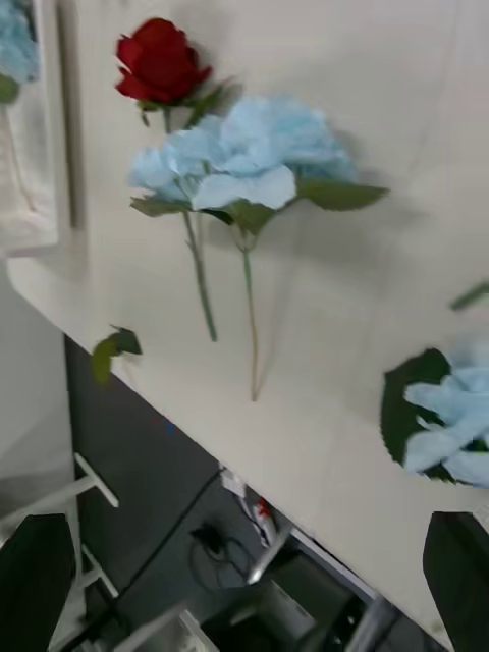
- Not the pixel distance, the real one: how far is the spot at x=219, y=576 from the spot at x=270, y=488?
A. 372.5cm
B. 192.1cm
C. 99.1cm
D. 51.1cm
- B
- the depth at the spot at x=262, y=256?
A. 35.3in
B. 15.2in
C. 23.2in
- B
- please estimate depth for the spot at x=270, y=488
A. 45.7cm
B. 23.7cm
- A
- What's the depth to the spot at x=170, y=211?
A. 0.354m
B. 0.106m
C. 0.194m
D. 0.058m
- A
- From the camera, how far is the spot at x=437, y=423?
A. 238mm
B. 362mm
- A
